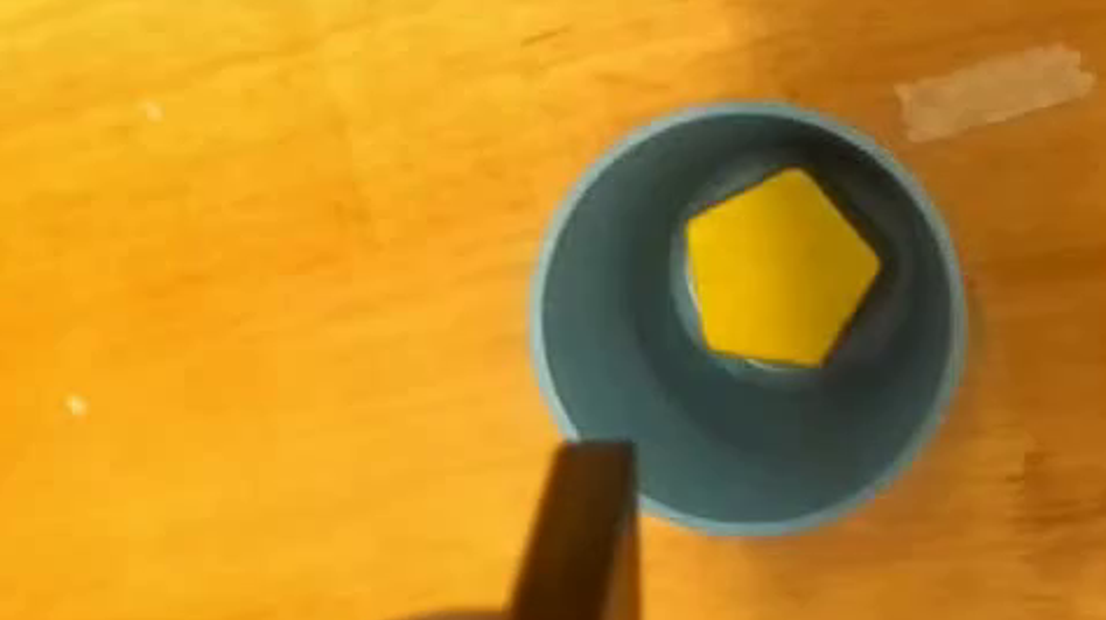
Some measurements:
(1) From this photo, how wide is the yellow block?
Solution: 1.6 inches
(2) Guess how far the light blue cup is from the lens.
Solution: 14.0 inches
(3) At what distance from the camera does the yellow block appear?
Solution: 14.9 inches
